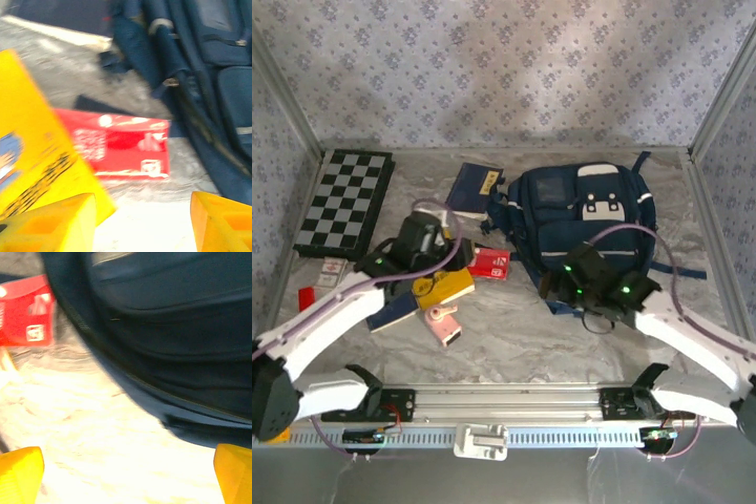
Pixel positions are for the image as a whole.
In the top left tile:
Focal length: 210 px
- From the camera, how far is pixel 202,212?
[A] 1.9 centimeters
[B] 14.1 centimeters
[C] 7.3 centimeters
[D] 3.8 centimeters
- [C] 7.3 centimeters
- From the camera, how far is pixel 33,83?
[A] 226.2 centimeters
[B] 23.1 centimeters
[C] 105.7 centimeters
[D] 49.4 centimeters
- [B] 23.1 centimeters
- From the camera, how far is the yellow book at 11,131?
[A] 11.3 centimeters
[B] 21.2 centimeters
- [B] 21.2 centimeters
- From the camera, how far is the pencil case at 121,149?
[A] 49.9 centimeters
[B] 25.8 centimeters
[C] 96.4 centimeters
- [B] 25.8 centimeters
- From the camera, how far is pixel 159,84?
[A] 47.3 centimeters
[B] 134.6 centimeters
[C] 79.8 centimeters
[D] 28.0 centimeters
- [D] 28.0 centimeters
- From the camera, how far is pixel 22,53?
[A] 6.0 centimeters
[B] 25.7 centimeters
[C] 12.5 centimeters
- [B] 25.7 centimeters
